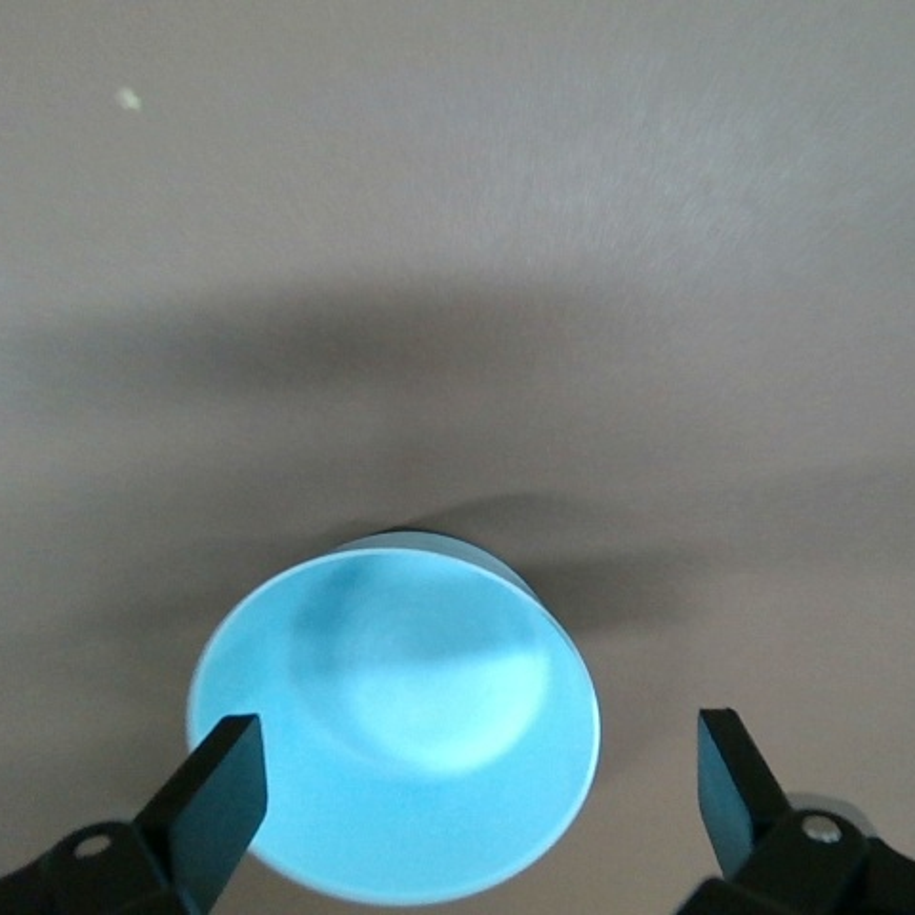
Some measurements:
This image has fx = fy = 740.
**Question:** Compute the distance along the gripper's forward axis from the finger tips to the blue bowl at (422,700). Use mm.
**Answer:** Roughly 98 millimeters.

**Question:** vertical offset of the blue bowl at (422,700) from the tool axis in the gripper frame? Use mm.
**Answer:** You'd move 38 millimeters down.

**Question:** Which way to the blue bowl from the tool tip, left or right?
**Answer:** I'm going with left.

